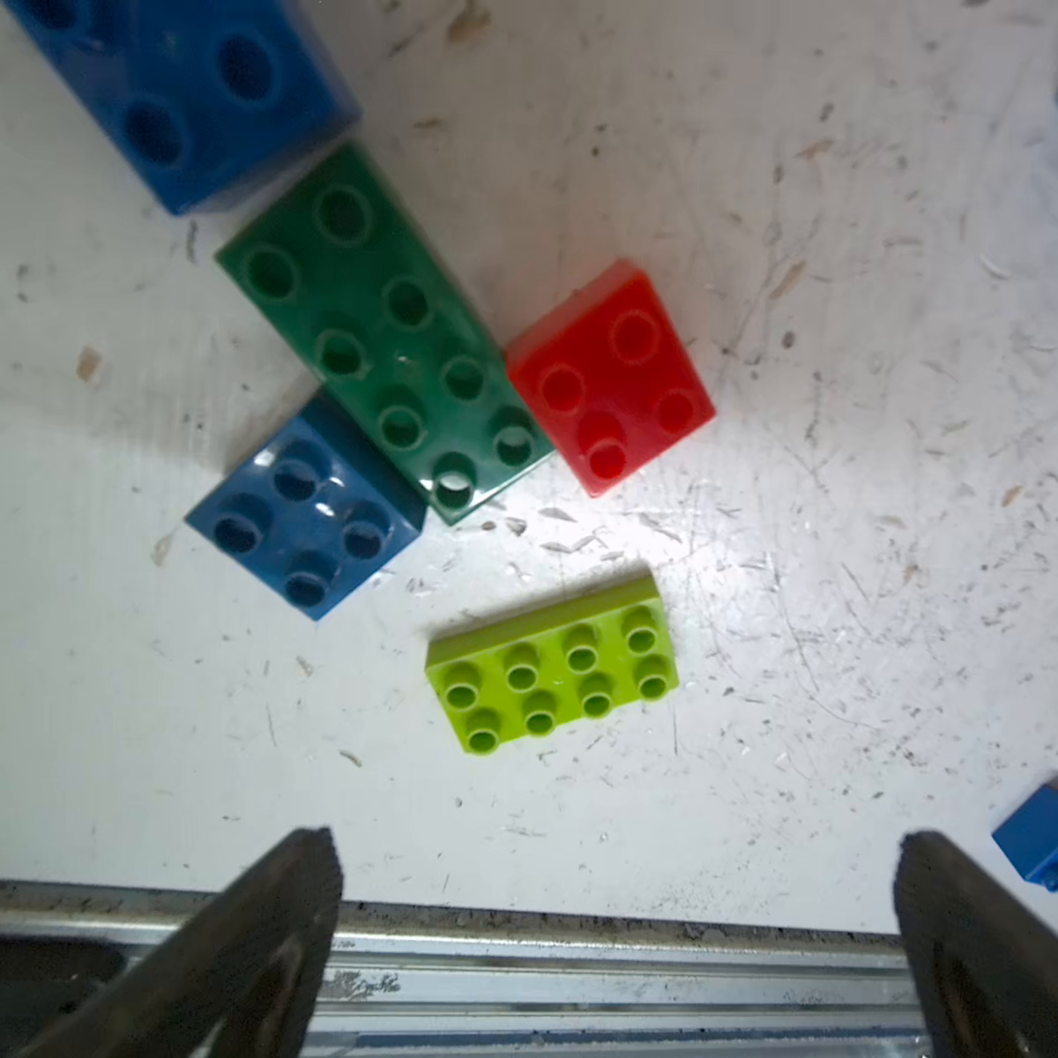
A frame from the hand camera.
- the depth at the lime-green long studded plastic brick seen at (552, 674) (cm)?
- about 15.7 cm
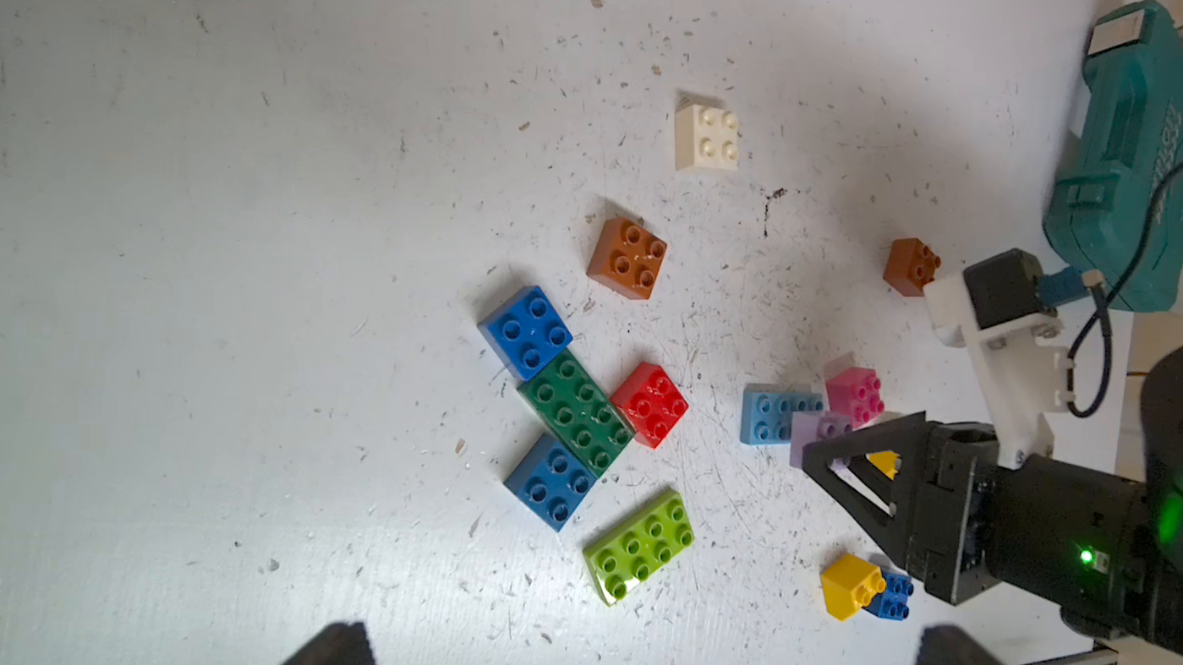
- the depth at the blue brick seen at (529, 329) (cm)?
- about 26.9 cm
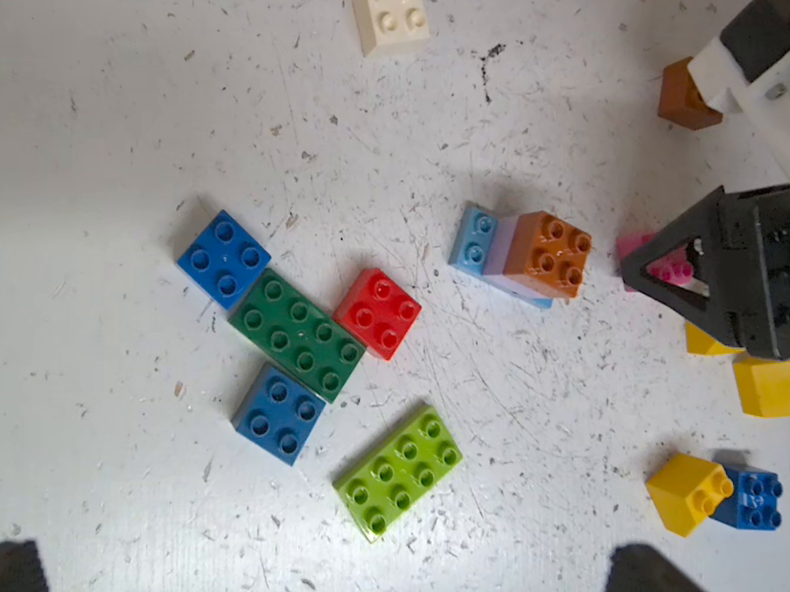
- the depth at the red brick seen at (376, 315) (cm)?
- about 28.5 cm
